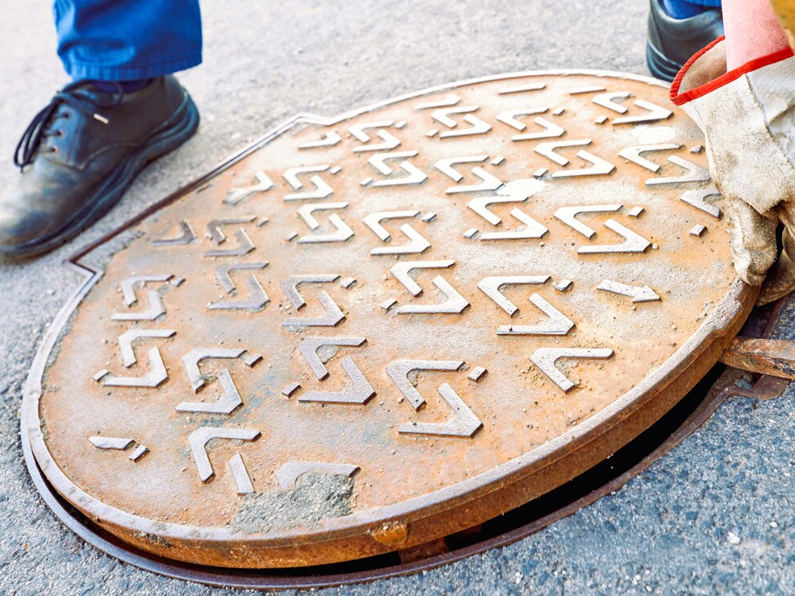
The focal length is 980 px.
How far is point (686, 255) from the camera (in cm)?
84.0
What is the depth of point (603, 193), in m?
0.941
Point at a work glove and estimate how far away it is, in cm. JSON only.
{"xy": [767, 161], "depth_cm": 76.6}
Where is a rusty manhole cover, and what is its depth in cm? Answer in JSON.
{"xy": [390, 325], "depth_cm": 86.2}
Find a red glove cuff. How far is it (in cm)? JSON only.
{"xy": [725, 77], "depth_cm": 76.6}
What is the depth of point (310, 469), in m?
0.757
